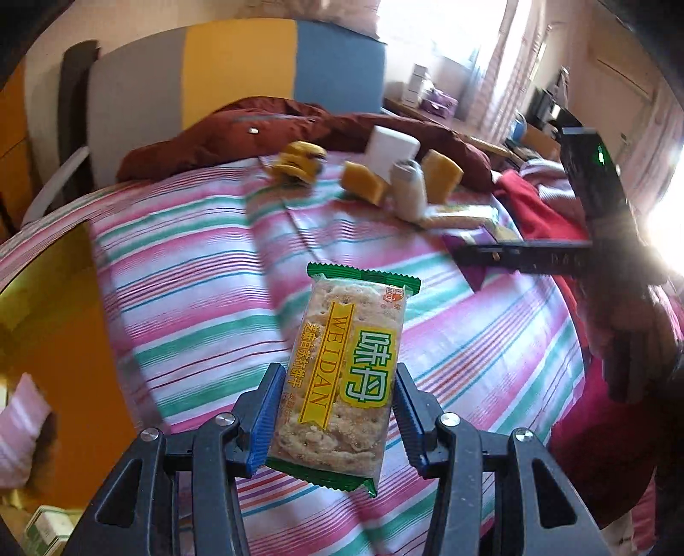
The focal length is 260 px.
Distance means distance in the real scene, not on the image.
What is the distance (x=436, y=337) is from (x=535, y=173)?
20.26 inches

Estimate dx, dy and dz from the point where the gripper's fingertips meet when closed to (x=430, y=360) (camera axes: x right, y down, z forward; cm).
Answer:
(7.5, 1.4, 6.5)

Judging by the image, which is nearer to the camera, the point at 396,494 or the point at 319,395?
the point at 319,395

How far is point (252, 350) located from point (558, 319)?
366mm

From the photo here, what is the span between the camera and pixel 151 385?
144mm

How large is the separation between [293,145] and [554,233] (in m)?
0.44

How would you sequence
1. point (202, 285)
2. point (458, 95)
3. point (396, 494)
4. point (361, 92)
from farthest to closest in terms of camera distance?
point (458, 95) → point (361, 92) → point (202, 285) → point (396, 494)

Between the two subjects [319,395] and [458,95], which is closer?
[319,395]

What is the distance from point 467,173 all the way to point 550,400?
0.42 m

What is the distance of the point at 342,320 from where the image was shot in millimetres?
118

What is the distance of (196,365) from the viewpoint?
16.1 centimetres

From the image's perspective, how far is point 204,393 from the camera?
151 millimetres

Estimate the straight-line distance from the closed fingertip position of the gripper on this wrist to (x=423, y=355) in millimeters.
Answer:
96

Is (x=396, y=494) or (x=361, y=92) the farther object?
(x=361, y=92)

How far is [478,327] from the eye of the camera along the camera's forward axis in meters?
0.23

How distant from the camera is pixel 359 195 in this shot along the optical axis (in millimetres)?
292

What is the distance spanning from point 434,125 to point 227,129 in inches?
14.56

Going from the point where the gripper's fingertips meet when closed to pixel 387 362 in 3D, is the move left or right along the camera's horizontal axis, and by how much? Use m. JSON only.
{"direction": "right", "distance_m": 0.022}

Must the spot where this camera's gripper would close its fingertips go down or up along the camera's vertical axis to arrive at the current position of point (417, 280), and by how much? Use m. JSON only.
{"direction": "up", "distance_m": 0.044}

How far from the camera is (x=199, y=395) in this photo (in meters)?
0.15

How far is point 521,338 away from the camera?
0.23 metres

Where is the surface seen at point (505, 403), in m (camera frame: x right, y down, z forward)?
(0.145, 0.089, 0.179)

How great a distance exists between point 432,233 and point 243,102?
0.43m

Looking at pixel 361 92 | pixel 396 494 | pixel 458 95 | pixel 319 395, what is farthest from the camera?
pixel 458 95

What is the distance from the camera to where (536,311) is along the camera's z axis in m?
0.26

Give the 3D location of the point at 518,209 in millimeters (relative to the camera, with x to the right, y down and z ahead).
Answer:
(337, -166, 382)

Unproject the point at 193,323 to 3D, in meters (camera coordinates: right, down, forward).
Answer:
(-0.109, 0.019, 0.180)
